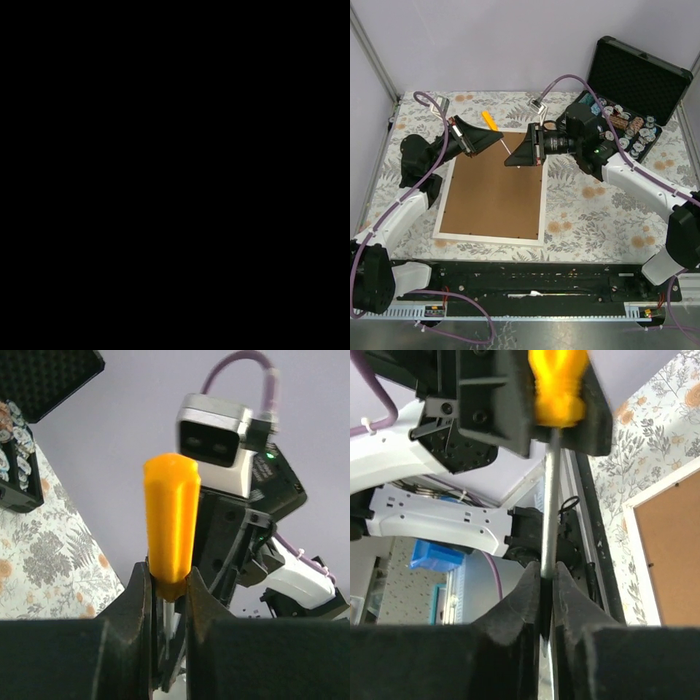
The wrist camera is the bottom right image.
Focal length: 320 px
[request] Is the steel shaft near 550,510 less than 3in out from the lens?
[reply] no
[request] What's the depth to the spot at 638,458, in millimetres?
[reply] 526mm
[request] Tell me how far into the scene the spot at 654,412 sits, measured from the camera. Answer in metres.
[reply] 0.531m
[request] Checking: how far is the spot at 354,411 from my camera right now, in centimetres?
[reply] 67.1cm
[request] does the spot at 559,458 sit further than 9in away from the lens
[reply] no
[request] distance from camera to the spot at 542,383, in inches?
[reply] 3.8in
